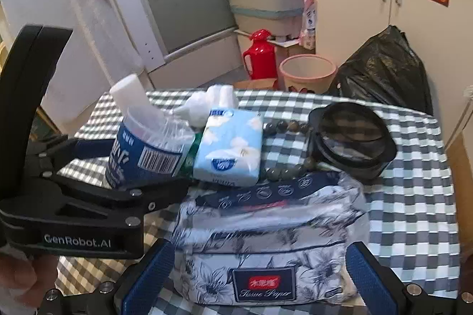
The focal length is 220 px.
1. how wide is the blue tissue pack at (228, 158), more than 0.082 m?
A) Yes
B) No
B) No
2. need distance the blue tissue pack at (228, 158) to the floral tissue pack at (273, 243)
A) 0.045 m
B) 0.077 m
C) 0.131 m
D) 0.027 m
B) 0.077 m
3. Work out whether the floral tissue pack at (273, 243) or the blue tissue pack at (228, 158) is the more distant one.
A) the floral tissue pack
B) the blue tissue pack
B) the blue tissue pack
